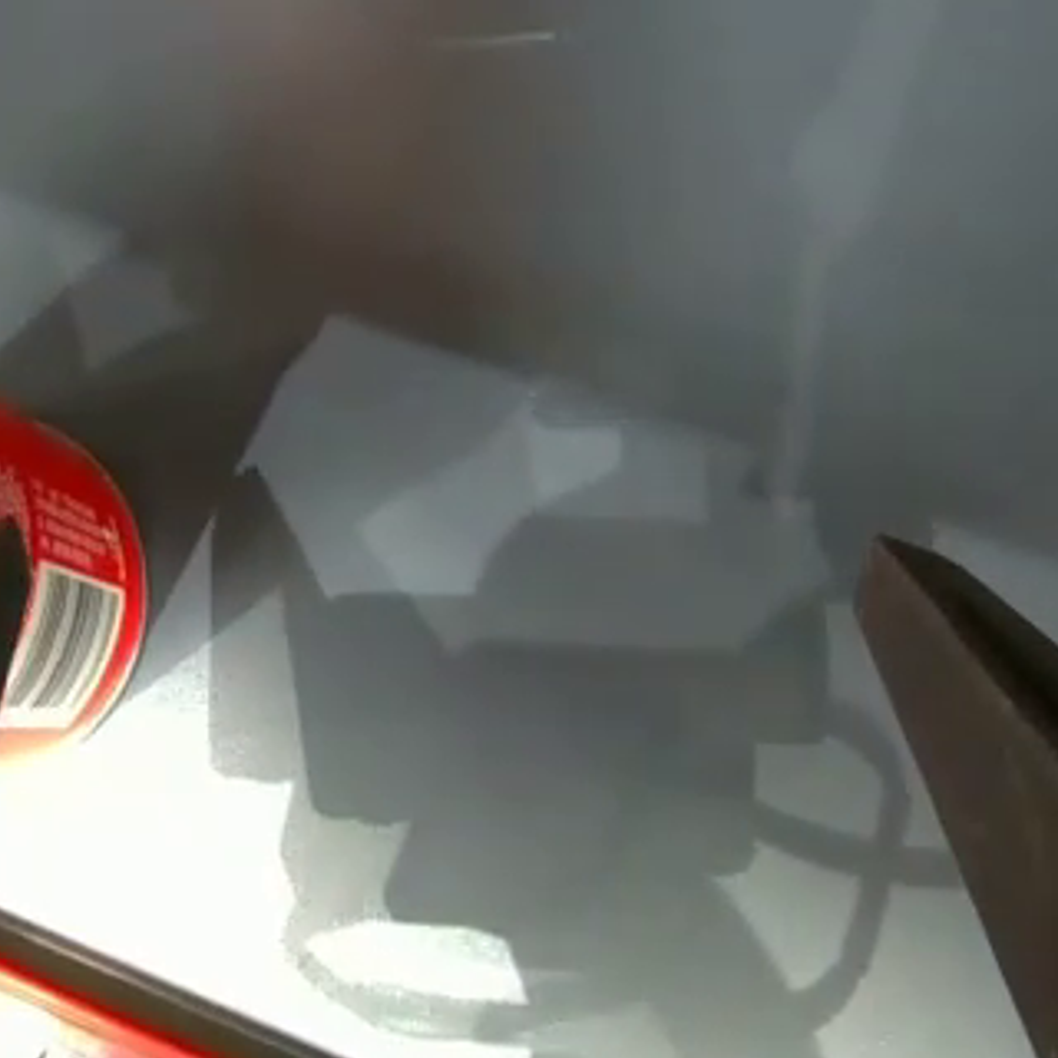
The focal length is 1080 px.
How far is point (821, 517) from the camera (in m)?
0.191
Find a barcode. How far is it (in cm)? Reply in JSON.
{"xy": [71, 623], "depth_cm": 16.5}
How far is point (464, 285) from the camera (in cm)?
20.5
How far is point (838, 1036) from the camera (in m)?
0.177
